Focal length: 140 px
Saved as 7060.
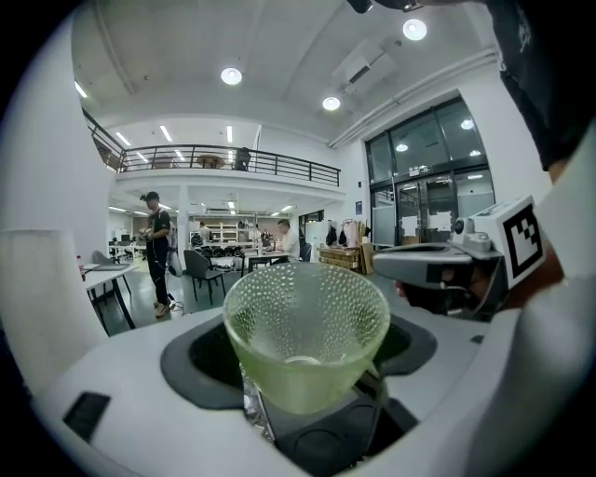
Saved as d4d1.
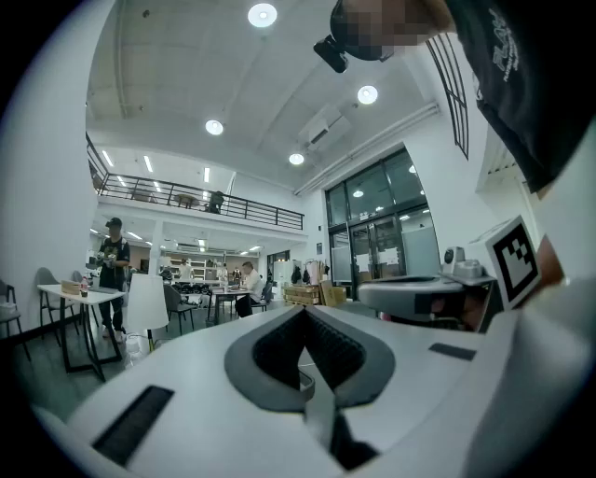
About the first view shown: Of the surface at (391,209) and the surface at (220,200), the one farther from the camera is the surface at (220,200).
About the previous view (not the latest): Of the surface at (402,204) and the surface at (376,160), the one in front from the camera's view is the surface at (402,204).
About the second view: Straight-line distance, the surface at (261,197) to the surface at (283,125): 273 cm.
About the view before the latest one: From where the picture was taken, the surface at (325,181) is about 492 cm away.
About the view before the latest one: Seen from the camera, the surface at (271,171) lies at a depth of 420 cm.
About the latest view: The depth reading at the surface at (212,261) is 384 cm.
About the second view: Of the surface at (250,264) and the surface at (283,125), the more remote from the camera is the surface at (283,125).
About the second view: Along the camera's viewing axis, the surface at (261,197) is 528 cm out.
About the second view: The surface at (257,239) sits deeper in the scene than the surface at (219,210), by 78 cm.
